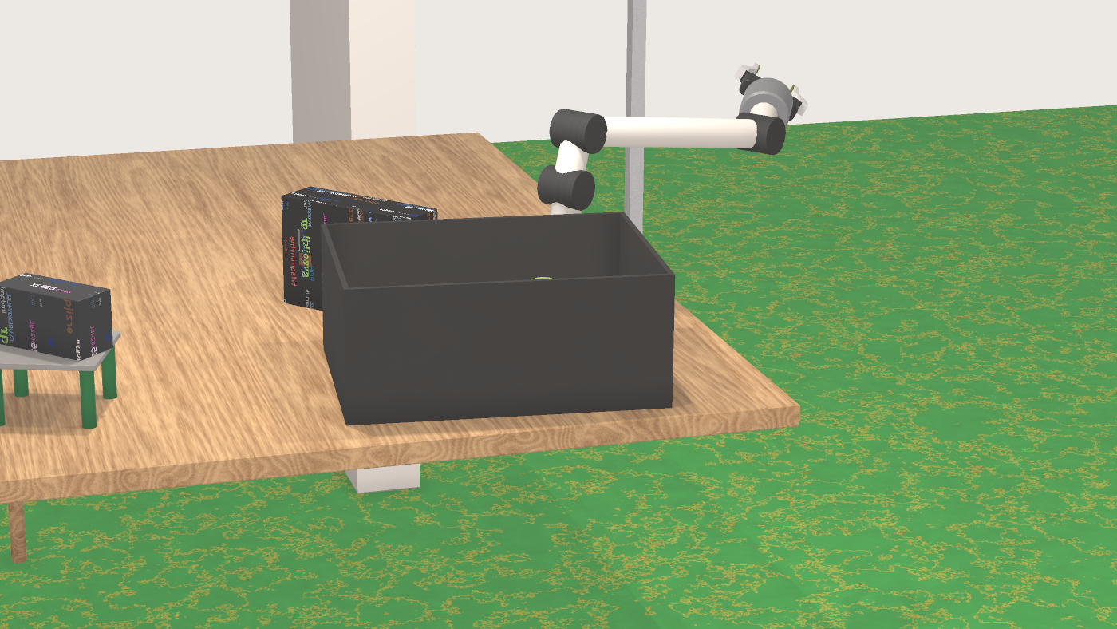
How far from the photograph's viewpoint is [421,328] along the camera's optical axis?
2912mm

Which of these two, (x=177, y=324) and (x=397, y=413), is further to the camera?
(x=177, y=324)

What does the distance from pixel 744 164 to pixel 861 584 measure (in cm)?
323.2

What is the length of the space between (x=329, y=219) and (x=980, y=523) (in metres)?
1.915

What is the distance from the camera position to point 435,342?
2.920m

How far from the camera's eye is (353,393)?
2920mm

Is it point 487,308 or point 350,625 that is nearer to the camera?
point 487,308

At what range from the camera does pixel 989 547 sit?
4658 mm

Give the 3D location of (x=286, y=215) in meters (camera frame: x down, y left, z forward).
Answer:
(-0.136, 0.373, 3.365)

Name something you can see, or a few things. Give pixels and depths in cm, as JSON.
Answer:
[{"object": "box", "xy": [55, 316], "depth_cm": 289.8}]

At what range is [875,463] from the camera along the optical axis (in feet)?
16.682

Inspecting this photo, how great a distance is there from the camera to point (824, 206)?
709.4 cm

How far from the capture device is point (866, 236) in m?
6.781

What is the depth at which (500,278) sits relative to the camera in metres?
3.221

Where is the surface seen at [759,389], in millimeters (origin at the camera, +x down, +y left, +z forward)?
(94, -253, 3071)

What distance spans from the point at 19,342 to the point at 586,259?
0.753 metres

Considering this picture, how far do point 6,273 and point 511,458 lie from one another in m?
1.744
